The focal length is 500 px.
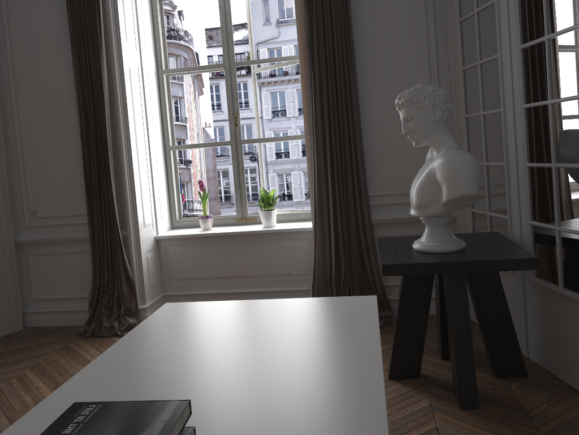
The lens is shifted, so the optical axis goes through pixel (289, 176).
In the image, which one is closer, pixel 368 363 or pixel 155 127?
pixel 368 363

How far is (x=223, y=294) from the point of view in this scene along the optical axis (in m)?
4.52

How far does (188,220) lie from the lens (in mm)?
4871

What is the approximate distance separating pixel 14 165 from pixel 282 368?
3.87 m

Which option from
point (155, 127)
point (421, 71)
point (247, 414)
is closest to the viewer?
point (247, 414)

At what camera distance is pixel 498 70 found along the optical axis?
121 inches

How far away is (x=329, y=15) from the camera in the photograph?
3.81m

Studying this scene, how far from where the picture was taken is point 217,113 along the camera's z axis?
7643 mm

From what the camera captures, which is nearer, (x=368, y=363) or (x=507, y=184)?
(x=368, y=363)

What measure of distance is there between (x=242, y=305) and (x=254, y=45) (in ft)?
20.0

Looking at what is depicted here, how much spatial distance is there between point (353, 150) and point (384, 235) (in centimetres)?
72

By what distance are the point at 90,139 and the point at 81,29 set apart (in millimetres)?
902

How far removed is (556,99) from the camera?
8.40 feet

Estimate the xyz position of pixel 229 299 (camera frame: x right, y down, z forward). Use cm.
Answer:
(-54, 110, 452)

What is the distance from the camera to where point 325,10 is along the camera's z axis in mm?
3772

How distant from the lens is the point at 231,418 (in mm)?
1157

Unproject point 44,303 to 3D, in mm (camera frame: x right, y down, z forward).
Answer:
(-2169, 1117, 4423)

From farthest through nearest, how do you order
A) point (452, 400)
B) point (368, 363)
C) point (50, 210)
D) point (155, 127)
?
1. point (155, 127)
2. point (50, 210)
3. point (452, 400)
4. point (368, 363)

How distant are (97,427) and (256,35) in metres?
7.10

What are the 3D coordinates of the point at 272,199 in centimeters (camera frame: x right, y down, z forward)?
(-15, 21, 450)

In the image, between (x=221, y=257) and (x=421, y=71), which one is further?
(x=221, y=257)

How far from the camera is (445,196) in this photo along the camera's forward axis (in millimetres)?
2523

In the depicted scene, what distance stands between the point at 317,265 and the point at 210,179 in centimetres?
407
